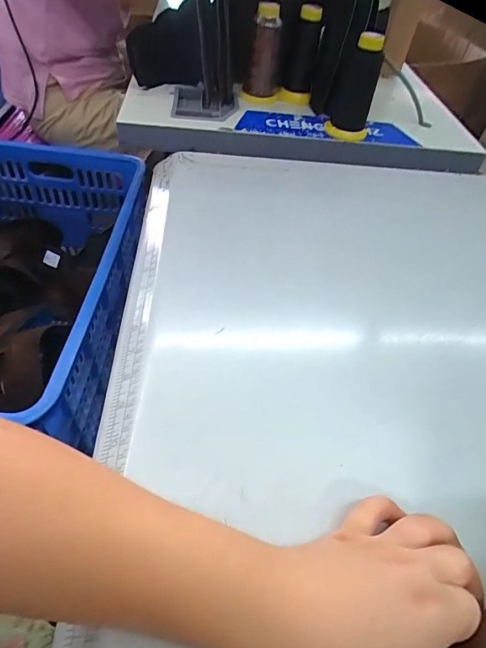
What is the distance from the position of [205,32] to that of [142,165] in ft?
0.897

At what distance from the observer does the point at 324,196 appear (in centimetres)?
65.1

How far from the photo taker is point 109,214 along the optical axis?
2.839 feet

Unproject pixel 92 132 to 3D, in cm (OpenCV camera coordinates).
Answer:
(-33.9, -43.1, 89.4)

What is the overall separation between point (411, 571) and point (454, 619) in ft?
0.084

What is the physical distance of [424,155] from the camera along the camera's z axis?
589 millimetres

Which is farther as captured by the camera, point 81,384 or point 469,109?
point 469,109

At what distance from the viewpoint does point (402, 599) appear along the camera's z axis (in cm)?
19.0

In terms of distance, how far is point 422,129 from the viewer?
64.2 cm

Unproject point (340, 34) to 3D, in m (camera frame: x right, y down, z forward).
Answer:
(0.141, -0.416, 0.571)

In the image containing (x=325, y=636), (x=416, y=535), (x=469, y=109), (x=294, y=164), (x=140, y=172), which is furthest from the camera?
(x=469, y=109)

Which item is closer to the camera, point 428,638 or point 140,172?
point 428,638

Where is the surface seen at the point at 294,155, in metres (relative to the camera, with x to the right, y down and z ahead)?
(0.072, -0.234, 0.550)

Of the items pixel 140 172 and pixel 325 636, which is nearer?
pixel 325 636

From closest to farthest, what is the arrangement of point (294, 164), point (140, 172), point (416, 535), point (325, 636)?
1. point (325, 636)
2. point (416, 535)
3. point (294, 164)
4. point (140, 172)

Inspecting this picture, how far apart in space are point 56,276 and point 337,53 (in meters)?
0.631

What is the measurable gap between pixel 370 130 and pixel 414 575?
0.575 m

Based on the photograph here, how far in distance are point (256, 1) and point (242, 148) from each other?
20.2cm

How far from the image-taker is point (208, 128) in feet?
1.789

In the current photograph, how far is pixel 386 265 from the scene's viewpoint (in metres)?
0.977

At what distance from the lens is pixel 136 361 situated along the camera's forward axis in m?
0.334

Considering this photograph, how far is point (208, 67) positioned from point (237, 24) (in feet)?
0.227

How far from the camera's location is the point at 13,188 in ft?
2.703
